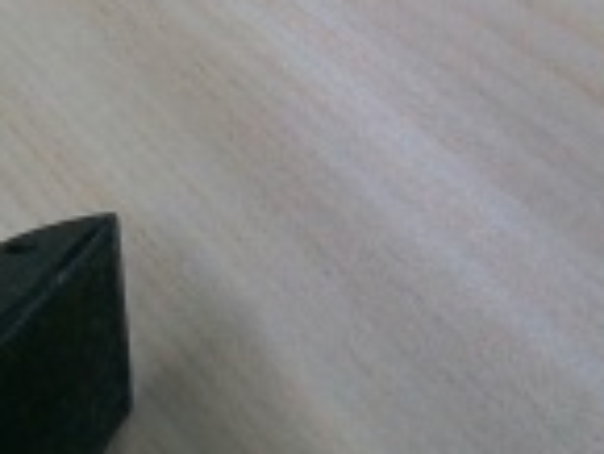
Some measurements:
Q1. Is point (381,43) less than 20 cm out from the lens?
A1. yes

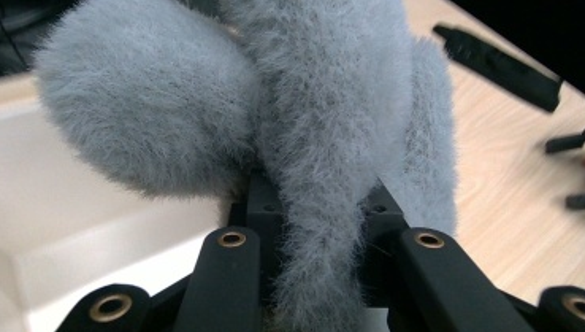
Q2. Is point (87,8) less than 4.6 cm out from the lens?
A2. no

